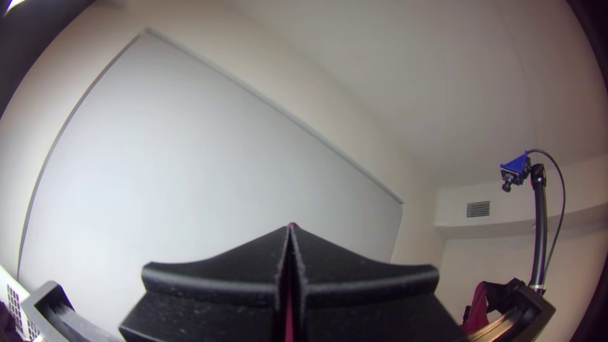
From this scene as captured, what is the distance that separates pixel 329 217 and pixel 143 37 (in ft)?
4.381

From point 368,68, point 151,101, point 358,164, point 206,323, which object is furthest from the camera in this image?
point 358,164

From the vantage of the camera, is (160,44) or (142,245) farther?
(160,44)

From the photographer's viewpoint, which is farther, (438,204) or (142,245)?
(438,204)

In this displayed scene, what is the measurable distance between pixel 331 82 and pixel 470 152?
108.9cm

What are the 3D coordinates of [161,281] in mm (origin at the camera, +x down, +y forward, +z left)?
(24, 38, 28)

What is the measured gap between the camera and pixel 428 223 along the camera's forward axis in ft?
4.942

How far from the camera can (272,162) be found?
37.99 inches

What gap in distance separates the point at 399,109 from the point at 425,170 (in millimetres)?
671

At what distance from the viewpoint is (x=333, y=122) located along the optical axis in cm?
115.1

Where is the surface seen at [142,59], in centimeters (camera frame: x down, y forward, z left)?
(-54.0, 74.7, 68.4)

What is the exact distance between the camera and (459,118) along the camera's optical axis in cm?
97.5

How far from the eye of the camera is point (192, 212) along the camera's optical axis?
2.520 ft

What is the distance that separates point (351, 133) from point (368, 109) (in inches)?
9.39

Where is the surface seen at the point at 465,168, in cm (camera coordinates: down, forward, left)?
(-5.5, 127.4, -136.3)

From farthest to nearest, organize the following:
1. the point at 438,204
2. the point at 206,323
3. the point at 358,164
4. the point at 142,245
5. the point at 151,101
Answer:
the point at 438,204, the point at 358,164, the point at 151,101, the point at 142,245, the point at 206,323

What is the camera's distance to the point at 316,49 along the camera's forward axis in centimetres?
103.9

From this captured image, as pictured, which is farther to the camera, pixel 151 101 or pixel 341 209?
pixel 341 209

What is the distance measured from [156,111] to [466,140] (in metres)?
1.744

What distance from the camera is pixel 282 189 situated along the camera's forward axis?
965 millimetres

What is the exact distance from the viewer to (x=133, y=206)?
26.07 inches

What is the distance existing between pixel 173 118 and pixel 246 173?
39.2cm

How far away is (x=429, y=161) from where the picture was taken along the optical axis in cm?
142.4
